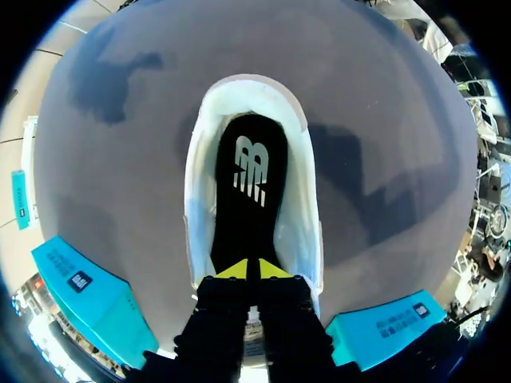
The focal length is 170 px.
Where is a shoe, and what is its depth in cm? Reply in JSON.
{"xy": [251, 203], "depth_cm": 14.6}
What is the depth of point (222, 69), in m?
0.158
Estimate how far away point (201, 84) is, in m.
0.162
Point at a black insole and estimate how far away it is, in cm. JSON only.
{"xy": [252, 148], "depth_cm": 13.4}
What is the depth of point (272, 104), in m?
0.064
